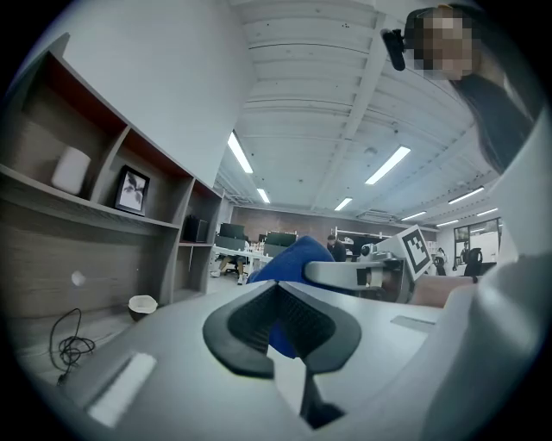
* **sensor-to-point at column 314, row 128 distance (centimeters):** 185
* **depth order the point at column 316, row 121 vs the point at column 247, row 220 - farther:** point at column 247, row 220
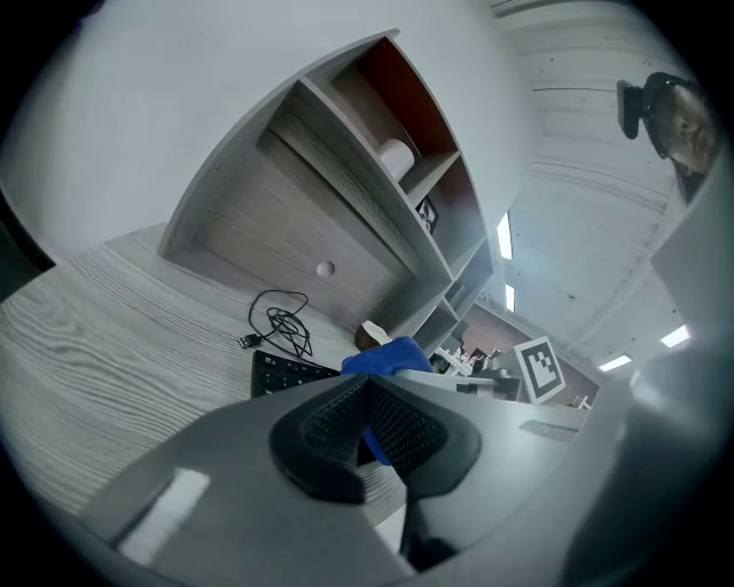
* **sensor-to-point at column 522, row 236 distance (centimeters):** 207
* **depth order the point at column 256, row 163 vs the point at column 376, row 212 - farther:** point at column 376, row 212
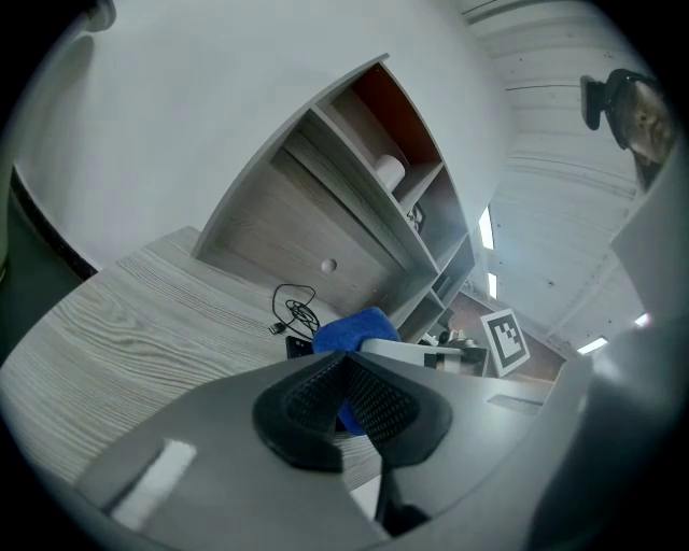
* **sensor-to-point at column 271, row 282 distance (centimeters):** 39
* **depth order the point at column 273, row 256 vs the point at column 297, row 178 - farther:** point at column 273, row 256
